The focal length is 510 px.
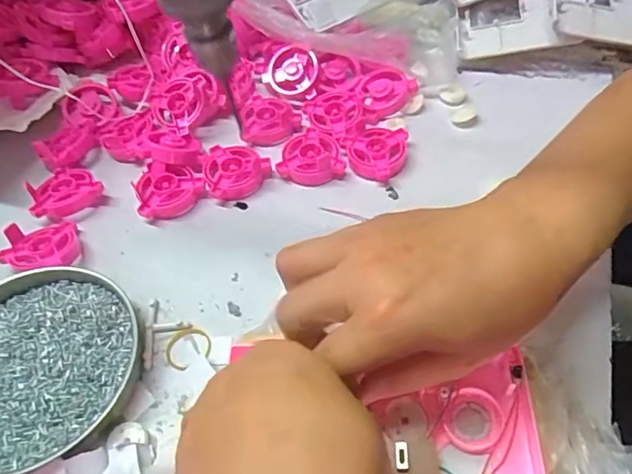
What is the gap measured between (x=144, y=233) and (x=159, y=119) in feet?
0.369

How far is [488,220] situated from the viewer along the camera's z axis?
22.6 cm

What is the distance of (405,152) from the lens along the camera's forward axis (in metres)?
0.415

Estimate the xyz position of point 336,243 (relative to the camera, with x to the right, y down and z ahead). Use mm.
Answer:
(10, 3, 233)

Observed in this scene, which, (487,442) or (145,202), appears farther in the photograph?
(145,202)

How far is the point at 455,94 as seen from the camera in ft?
1.508

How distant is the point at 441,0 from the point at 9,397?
0.508m

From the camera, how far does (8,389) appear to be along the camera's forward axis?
0.324 m

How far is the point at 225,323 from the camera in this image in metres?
0.349

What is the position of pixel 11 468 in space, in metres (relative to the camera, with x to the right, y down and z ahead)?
(-0.173, 0.131, 0.289)

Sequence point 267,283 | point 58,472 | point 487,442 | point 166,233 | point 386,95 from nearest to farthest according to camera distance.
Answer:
1. point 487,442
2. point 58,472
3. point 267,283
4. point 166,233
5. point 386,95

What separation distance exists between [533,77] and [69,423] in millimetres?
467

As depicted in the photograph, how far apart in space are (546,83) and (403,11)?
0.158 metres

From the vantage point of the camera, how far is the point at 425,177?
16.29 inches

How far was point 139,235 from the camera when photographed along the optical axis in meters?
0.404

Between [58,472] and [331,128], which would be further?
[331,128]

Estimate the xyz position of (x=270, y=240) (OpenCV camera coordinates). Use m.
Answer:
(-0.034, 0.003, 0.386)

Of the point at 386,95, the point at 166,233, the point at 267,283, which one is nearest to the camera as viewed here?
the point at 267,283

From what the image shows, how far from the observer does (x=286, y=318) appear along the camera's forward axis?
0.759 ft

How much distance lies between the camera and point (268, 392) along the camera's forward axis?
0.183 metres

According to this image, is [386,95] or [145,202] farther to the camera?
[386,95]

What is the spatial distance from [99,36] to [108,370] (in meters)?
0.336

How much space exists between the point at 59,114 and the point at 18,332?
0.220 m
